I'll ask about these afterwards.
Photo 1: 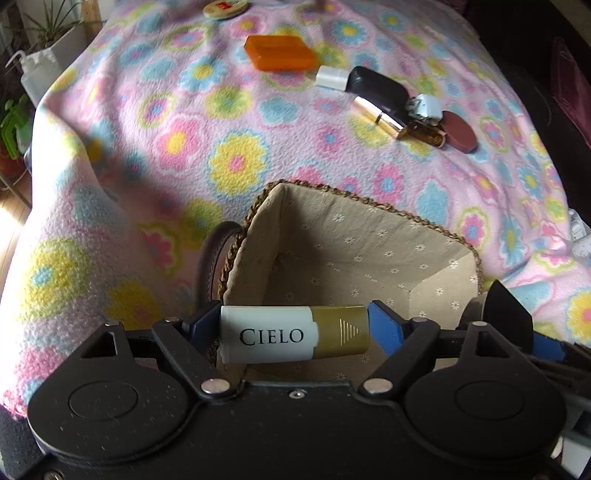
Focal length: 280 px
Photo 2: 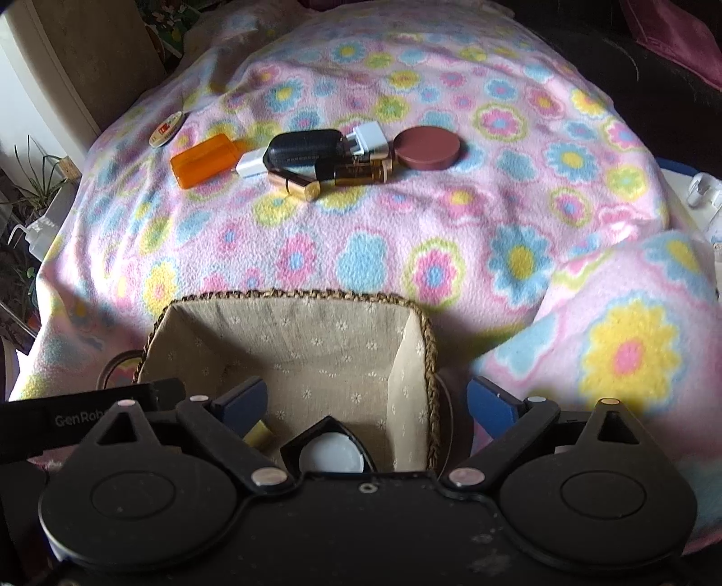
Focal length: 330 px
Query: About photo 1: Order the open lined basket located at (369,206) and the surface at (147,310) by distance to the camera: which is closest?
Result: the surface at (147,310)
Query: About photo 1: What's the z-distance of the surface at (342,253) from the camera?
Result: 27.7 centimetres
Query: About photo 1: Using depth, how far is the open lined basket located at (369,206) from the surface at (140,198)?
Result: 22.6 centimetres
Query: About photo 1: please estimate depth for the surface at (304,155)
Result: 24.9 centimetres
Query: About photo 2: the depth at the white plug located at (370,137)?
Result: 32.0 centimetres
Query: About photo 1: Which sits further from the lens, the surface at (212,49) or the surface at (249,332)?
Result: the surface at (212,49)
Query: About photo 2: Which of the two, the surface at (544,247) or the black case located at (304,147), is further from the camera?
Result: the black case located at (304,147)
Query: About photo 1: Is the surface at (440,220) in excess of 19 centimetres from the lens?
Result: yes
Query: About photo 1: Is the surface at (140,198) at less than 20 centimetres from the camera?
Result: no
